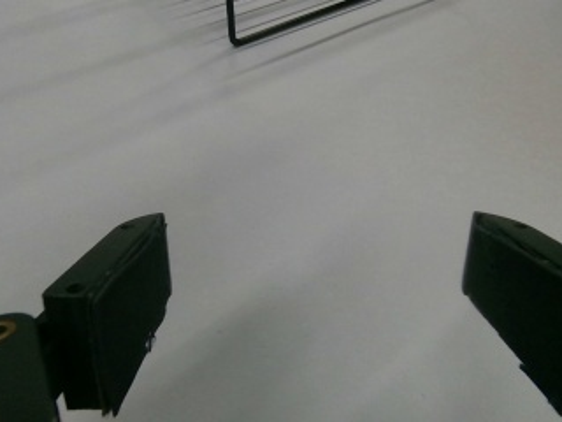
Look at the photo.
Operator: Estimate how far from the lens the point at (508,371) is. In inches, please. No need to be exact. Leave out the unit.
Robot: 5
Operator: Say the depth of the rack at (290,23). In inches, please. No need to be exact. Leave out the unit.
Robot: 10
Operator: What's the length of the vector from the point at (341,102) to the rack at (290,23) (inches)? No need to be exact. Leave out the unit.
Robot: 3
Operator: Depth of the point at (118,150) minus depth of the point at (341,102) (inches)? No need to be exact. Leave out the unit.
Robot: -1
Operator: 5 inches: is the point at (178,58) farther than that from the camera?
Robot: Yep.
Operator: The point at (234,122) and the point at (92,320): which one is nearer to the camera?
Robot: point at (92,320)
